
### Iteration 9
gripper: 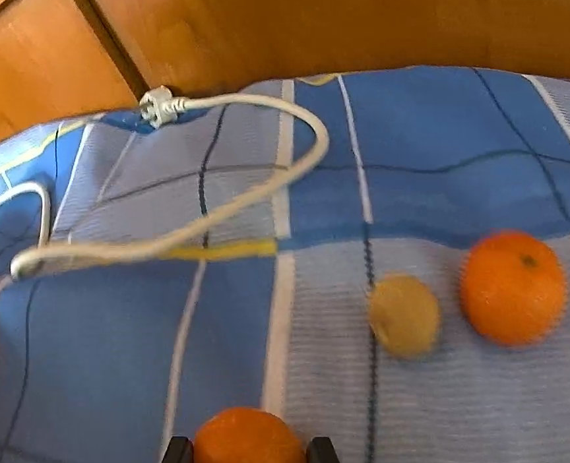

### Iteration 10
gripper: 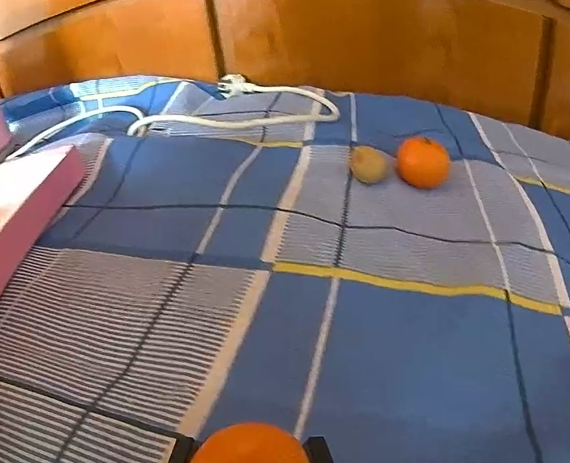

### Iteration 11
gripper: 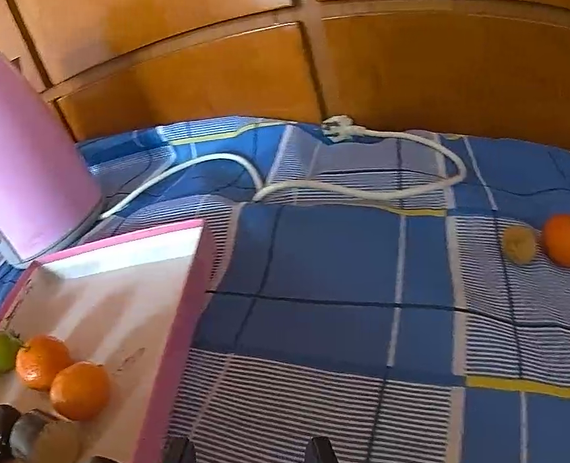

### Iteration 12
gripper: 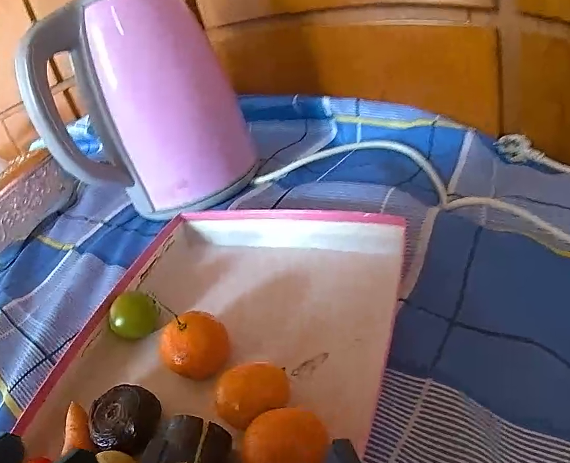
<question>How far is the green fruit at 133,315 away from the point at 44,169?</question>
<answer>366 mm.</answer>
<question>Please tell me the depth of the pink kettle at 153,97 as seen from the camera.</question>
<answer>332 mm.</answer>
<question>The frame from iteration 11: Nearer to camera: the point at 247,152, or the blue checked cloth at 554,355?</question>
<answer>The blue checked cloth at 554,355.</answer>
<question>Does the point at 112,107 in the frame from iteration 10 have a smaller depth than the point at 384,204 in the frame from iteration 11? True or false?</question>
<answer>False.</answer>
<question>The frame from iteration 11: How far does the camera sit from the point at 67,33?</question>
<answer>457 mm.</answer>
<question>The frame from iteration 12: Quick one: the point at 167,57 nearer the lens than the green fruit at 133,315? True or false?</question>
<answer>False.</answer>
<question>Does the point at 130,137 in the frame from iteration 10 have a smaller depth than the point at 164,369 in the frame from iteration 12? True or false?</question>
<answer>False.</answer>
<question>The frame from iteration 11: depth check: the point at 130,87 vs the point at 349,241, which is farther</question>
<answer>The point at 130,87.</answer>
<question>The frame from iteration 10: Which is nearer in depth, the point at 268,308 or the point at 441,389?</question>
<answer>The point at 441,389.</answer>
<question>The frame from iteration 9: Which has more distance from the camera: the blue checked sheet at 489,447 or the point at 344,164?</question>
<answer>The point at 344,164.</answer>
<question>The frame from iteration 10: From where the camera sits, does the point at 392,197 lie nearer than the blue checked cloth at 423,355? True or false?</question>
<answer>False.</answer>
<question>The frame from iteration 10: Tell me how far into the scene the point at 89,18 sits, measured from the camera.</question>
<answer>452 mm.</answer>
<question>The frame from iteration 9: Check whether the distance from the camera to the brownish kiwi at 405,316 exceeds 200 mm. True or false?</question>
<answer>False.</answer>
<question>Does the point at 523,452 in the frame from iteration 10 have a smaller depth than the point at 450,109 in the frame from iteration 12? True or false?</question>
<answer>True.</answer>
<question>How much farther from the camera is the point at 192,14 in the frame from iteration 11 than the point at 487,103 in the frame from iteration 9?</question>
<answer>212 mm.</answer>
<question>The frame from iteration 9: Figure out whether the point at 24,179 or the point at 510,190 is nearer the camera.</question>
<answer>The point at 510,190.</answer>
